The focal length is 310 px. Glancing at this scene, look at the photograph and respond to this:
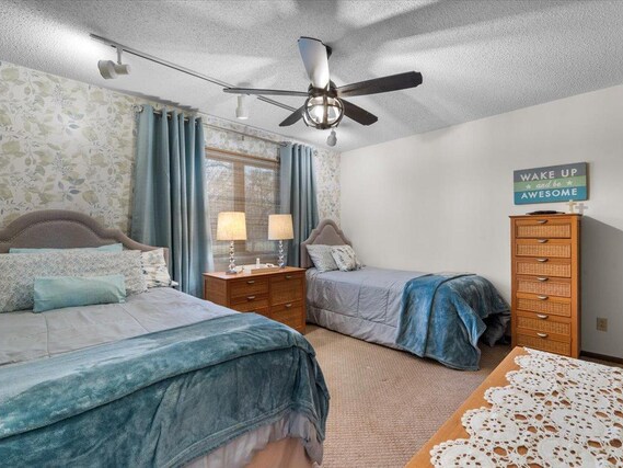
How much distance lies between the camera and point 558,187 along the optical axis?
3.01 meters

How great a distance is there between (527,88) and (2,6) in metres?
3.80

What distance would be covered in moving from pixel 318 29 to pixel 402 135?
245cm

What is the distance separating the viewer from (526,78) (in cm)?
257

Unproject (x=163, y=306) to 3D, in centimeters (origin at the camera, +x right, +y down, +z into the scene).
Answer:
(-91, 44, 196)

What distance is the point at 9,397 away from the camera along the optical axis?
2.84 ft

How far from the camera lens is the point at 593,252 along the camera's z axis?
284 centimetres

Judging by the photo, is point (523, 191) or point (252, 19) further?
point (523, 191)

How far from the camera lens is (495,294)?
3310 millimetres

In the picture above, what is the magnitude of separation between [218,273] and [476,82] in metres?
3.04

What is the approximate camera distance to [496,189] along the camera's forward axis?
11.2 feet

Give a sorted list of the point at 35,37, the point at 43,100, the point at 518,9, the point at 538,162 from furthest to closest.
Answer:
the point at 538,162 → the point at 43,100 → the point at 35,37 → the point at 518,9

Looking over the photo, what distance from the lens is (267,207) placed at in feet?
13.5

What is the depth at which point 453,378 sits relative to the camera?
2521mm

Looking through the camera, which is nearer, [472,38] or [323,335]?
[472,38]

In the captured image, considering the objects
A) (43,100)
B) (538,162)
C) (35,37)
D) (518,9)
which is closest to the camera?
(518,9)

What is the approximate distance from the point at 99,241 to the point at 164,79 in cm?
145

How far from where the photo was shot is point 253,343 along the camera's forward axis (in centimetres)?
128

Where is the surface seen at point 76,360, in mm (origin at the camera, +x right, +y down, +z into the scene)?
(-829, 445, 1139)

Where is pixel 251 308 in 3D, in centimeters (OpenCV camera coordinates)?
(-59, 74, 311)

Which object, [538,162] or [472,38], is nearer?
[472,38]

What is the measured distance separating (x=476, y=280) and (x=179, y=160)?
10.7 ft

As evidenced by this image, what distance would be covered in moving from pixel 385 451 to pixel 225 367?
3.86 ft
